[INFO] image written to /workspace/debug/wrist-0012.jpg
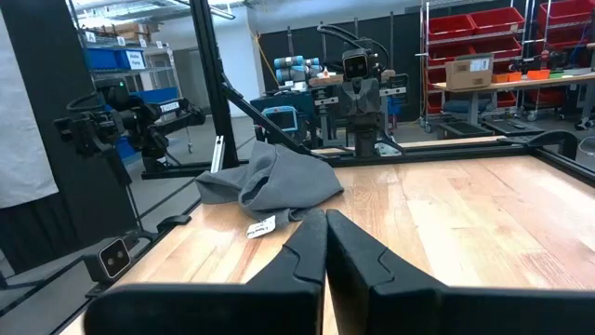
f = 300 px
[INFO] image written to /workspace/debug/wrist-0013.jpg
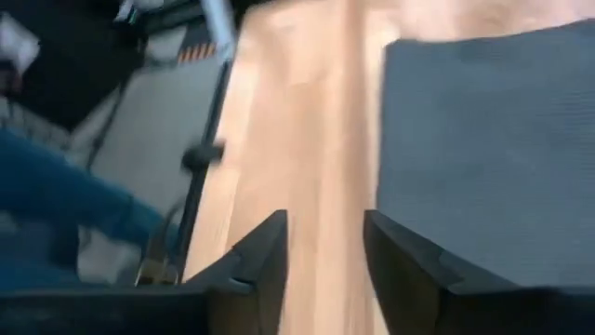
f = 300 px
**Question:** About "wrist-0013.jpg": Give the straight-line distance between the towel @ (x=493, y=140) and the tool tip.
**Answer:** 20.2 cm.

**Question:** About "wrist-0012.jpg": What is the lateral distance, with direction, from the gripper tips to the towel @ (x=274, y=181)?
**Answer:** 5.3 cm to the left to line up with the towel @ (x=274, y=181).

